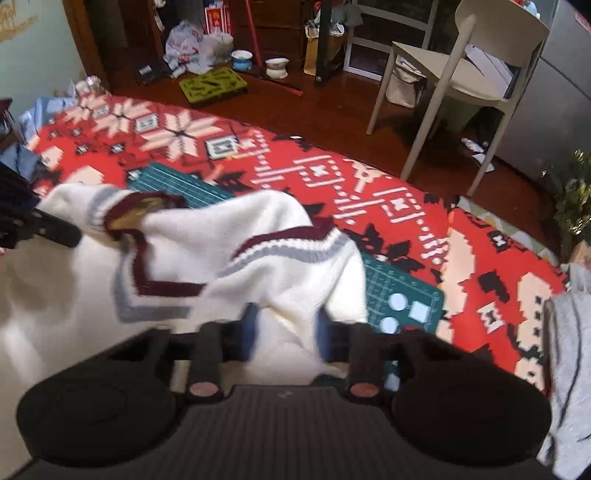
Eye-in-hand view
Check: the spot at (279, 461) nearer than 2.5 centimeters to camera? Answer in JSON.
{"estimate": false}
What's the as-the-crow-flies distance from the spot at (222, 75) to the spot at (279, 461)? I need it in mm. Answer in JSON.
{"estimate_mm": 1586}
